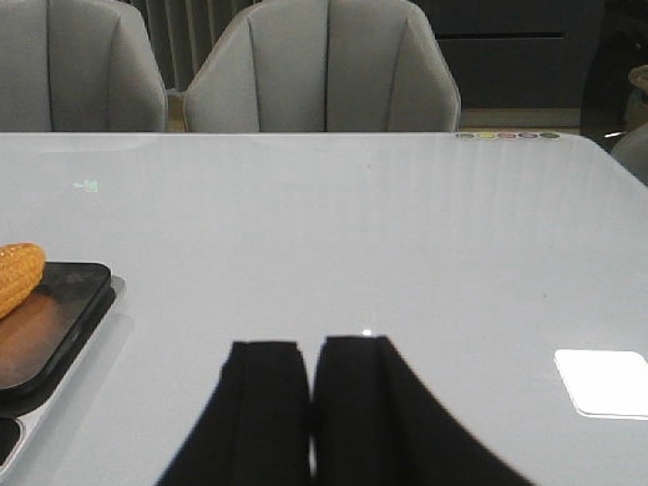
Give me the range from the camera to the spot at pixel (259, 315). Report lengths in cm.
Looks like 46.6 cm.
What distance is the spot at pixel (284, 138) from the camera at? Report lengths in cm.
I'd estimate 85.5 cm.
From where this photo was taken, how far away is the spot at pixel (365, 477)? Report lengths in cm.
That's 7.5 cm.
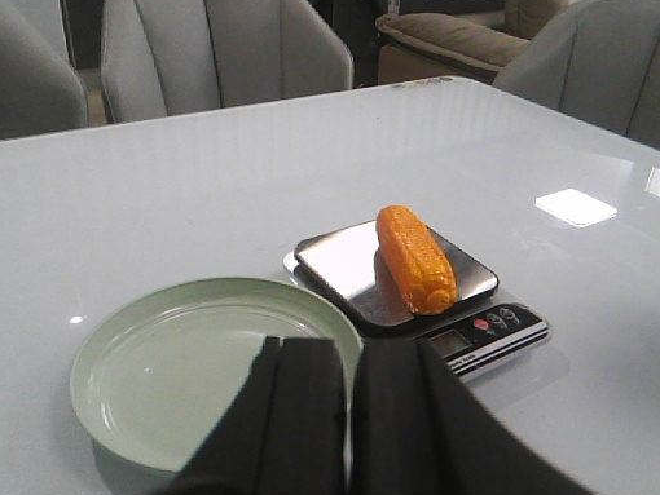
Give me the range from the camera to the spot at pixel (392, 63). Report lengths in cm.
Looks like 205.1 cm.
What distance is the spot at pixel (183, 260) from the camera at? Report lengths in cm.
I'd estimate 60.7 cm.
From where this photo was taken, how far away is the spot at pixel (148, 124)? Report lengths in cm.
That's 90.7 cm.
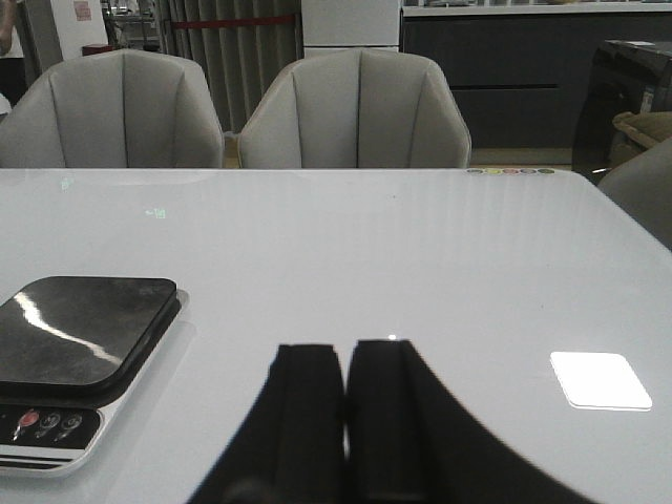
Give me the range from the camera to the spot at pixel (149, 306). Report lengths in cm.
Looks like 42.4 cm.
What distance is the spot at pixel (258, 320) from the camera at? Report lengths in cm.
I'd estimate 47.0 cm.
From where this photo was taken, how far away is the spot at pixel (188, 91)? Report lengths in cm.
That's 112.9 cm.
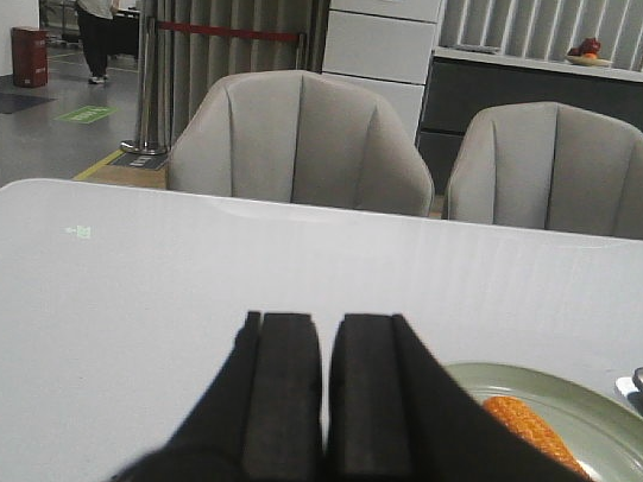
Give me the range from the camera to the spot at pixel (266, 334). Report lengths in cm.
Looks like 10.2 cm.
What distance is the spot at pixel (199, 238) from the camera at? Report lengths in cm.
I'd estimate 71.8 cm.
From where this photo was taken, how far away is the spot at pixel (315, 84)? Report lengths in cm.
That's 117.4 cm.
